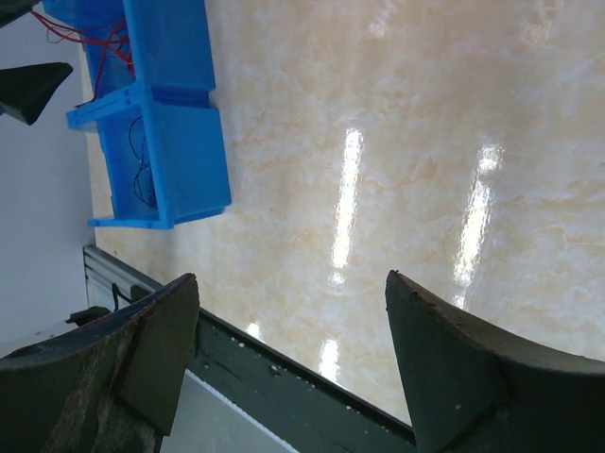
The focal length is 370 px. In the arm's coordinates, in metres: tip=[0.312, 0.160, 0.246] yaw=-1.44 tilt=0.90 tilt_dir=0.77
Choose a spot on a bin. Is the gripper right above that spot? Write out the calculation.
Bin: at (175, 113)
Spot straight below the gripper: (451, 214)
Offset right in the image ≈ -0.297 m
Offset up in the image ≈ 0.097 m
Image right, in the arm's axes = (cos(yaw), sin(yaw)) = (cos(-1.44), sin(-1.44)) = (0.130, -0.991)
Image up, in the arm's axes = (-sin(yaw), cos(yaw)) = (0.991, 0.130)
Move = offset right × image right + offset up × image up = -0.297 × (0.130, -0.991) + 0.097 × (0.991, 0.130) = (0.058, 0.307) m
Goal = tip + move = (0.312, 0.160) + (0.058, 0.307) = (0.370, 0.467) m
Distance to move = √(0.058² + 0.307²) = 0.312 m
Lined up (within 0.02 m)? 0.312 ≥ 0.02, so no
